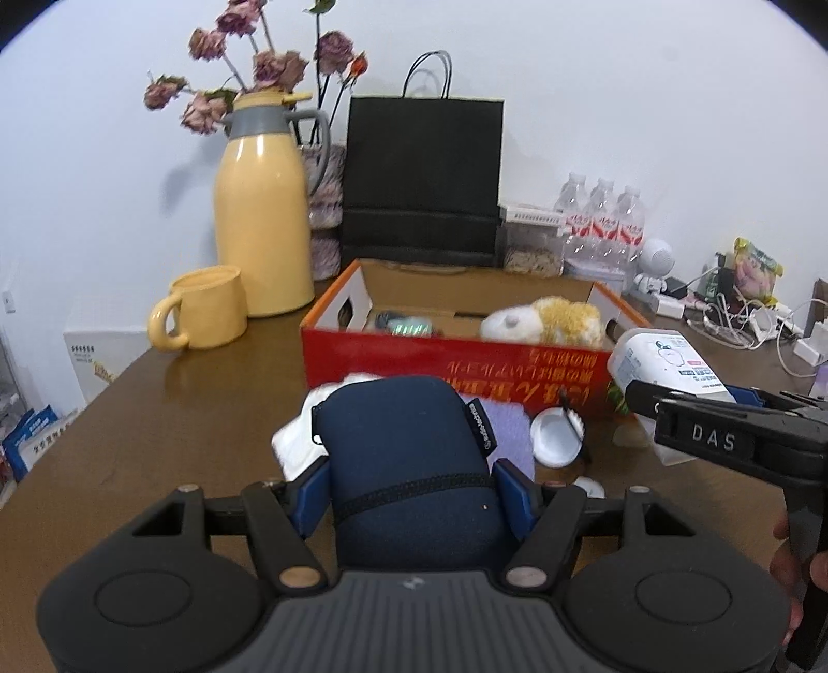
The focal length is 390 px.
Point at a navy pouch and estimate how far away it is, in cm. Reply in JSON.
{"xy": [408, 456], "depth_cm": 13.7}
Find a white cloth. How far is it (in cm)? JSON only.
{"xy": [297, 440], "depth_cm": 25.4}
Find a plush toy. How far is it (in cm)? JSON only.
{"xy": [547, 321], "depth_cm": 40.0}
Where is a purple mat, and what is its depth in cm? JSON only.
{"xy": [511, 429], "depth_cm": 26.9}
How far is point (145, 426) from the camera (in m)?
0.285
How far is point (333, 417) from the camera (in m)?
0.156
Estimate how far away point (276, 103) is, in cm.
39.4
